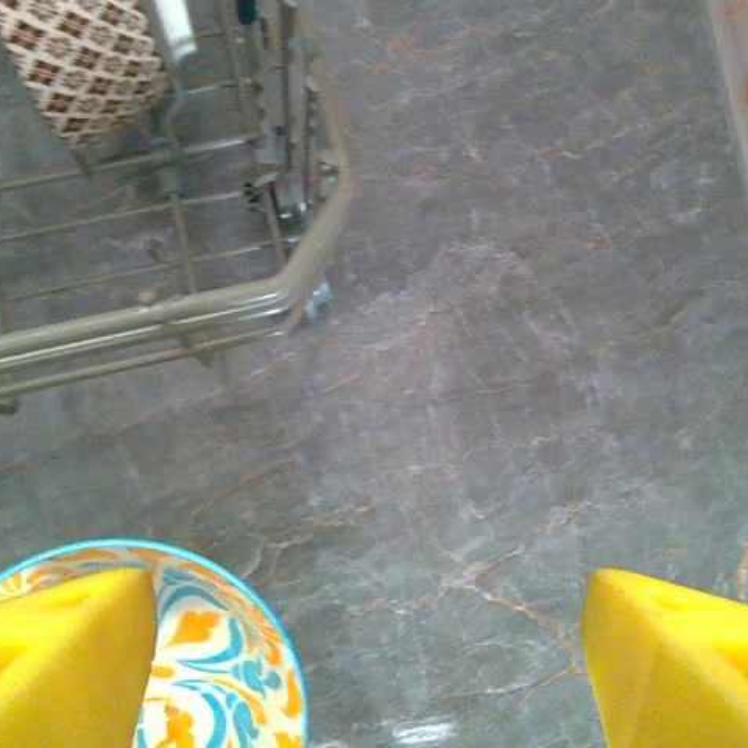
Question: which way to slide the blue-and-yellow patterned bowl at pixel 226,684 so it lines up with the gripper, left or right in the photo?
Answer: right

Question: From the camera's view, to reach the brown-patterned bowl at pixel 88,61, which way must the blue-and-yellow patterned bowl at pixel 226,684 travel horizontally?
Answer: left

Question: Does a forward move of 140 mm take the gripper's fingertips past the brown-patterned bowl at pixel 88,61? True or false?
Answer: false

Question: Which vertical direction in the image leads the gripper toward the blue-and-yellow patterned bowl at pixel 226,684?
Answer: down

